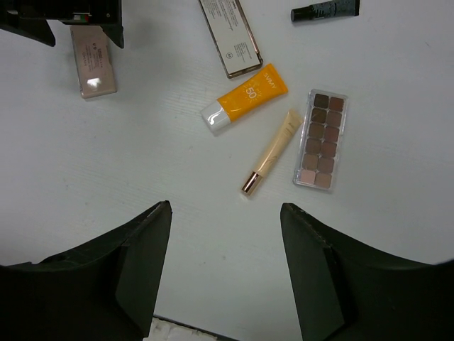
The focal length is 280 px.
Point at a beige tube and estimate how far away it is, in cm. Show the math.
Position in the image: (292, 122)
Opposite edges: (244, 193), (297, 113)
Size in the image = √((297 − 244)² + (193 − 113)²) = 96 px
True size ≈ 12.5 cm
Depth = focal length × true size ÷ size in the image = 280 × 12.5 ÷ 96 = 36.5 cm
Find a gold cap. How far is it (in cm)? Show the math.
Position in the image: (254, 179)
Opposite edges: (244, 194), (258, 174)
Size in the image = √((258 − 244)² + (194 − 174)²) = 24 px
True size ≈ 3.0 cm
Depth = focal length × true size ÷ size in the image = 280 × 3.0 ÷ 24 = 35.0 cm
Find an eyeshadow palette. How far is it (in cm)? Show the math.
Position in the image: (327, 106)
Opposite edges: (313, 187), (329, 92)
Size in the image = √((329 − 313)² + (187 − 92)²) = 96 px
True size ≈ 12.9 cm
Depth = focal length × true size ÷ size in the image = 280 × 12.9 ÷ 96 = 37.6 cm
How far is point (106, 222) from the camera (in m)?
0.36
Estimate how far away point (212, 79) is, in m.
0.38
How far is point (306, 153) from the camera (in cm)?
36.5
